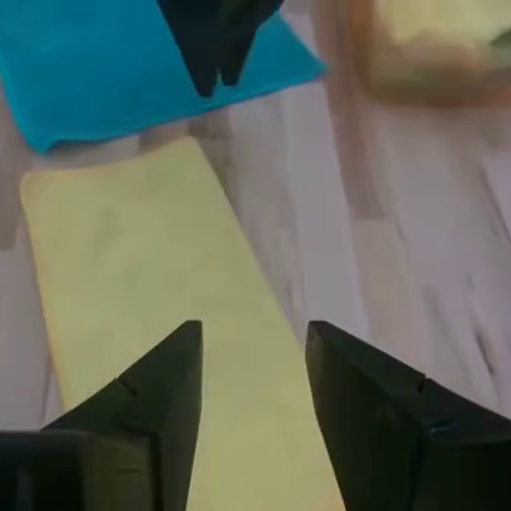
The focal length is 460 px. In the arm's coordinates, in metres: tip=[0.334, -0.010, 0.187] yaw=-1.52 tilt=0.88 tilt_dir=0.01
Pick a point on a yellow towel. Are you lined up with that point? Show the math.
Yellow towel: pixel (145, 257)
Where the gripper would land if it went straight down: (211, 451)
Gap right in the image ~ -0.050 m
Gap up in the image ~ 0.135 m
Image right, in the arm's axes = (cos(yaw), sin(yaw)) = (cos(-1.52), sin(-1.52)) = (0.051, -0.999)
Image up, in the arm's axes = (-sin(yaw), cos(yaw)) = (0.999, 0.051)
Move = gap right * image right + gap up * image up = -0.050 * (0.051, -0.999) + 0.135 * (0.999, 0.051) = (0.132, 0.057) m
New position = tip + move = (0.334, -0.010) + (0.132, 0.057) = (0.466, 0.047) m
Distance to move = sqrt(0.132**2 + 0.057**2) = 0.144 m
Lined up (within 0.02 m)? 0.144 >= 0.02, so no
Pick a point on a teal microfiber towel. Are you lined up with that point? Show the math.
Teal microfiber towel: pixel (88, 63)
Where the gripper would land if it went straight down: (211, 451)
Gap right in the image ~ -0.122 m
Gap up in the image ~ 0.347 m
Image right, in the arm's axes = (cos(yaw), sin(yaw)) = (cos(-1.52), sin(-1.52)) = (0.051, -0.999)
Image up, in the arm's axes = (-sin(yaw), cos(yaw)) = (0.999, 0.051)
Move = gap right * image right + gap up * image up = -0.122 * (0.051, -0.999) + 0.347 * (0.999, 0.051) = (0.340, 0.140) m
New position = tip + move = (0.334, -0.010) + (0.340, 0.140) = (0.674, 0.130) m
Distance to move = sqrt(0.340**2 + 0.140**2) = 0.368 m
Lined up (within 0.02 m)? 0.368 >= 0.02, so no
